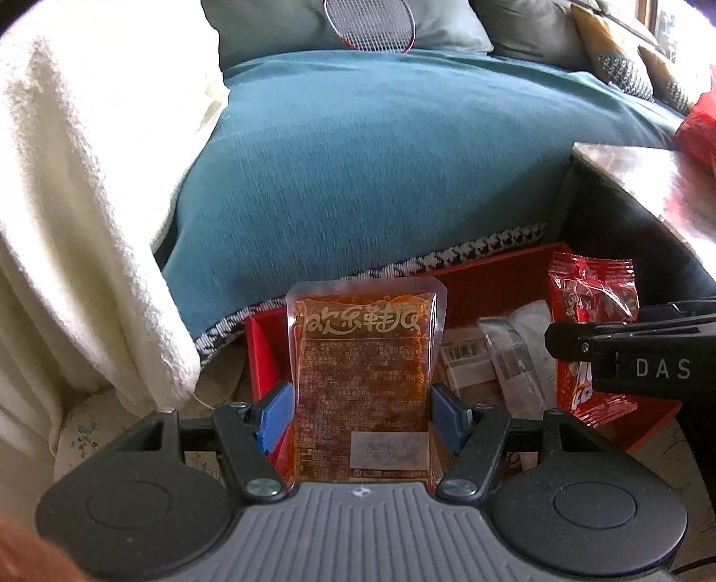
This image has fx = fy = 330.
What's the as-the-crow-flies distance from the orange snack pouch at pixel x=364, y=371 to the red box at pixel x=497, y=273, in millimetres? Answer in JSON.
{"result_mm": 172}
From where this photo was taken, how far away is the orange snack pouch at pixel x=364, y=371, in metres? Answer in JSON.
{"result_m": 0.150}
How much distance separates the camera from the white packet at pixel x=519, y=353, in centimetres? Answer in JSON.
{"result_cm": 21.1}
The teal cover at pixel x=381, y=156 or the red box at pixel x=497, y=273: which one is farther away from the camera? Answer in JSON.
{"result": "red box"}
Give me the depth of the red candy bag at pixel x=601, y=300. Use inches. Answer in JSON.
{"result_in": 5.8}
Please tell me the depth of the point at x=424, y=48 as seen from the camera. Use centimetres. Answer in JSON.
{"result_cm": 58.2}
